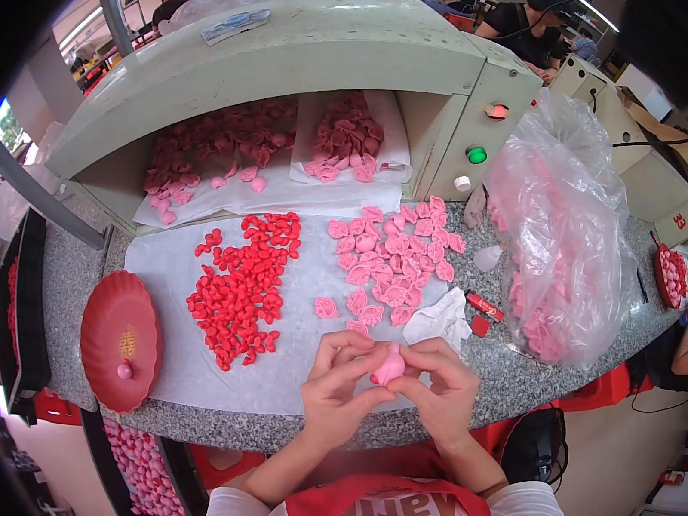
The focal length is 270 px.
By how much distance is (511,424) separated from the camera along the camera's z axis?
465 millimetres

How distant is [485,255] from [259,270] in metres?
0.342

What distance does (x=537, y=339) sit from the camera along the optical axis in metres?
0.335

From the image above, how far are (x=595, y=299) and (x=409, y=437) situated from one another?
347mm

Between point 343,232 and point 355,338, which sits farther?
point 343,232

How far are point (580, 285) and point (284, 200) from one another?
0.483m

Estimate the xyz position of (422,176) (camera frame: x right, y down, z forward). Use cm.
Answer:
(11.6, -12.4, 37.3)

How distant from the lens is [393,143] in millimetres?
424

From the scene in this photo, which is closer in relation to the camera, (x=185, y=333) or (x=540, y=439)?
(x=185, y=333)

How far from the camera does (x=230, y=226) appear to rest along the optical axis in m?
0.425

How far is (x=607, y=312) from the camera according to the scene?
228 mm

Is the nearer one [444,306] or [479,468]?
[479,468]

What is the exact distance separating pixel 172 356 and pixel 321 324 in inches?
10.24

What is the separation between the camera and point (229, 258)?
392 mm

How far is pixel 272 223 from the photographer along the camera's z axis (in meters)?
0.421

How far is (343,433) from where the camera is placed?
0.205 meters

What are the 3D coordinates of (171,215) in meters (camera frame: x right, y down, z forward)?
(-0.329, -0.086, 0.419)

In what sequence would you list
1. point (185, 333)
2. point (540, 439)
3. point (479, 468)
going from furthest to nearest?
point (540, 439) → point (185, 333) → point (479, 468)

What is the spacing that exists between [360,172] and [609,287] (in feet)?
1.474

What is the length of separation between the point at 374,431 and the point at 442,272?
10.11 inches

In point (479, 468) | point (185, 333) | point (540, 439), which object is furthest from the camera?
point (540, 439)

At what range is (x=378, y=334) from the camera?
14.00 inches

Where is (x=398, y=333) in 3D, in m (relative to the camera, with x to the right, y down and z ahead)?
(0.077, 0.107, 0.360)
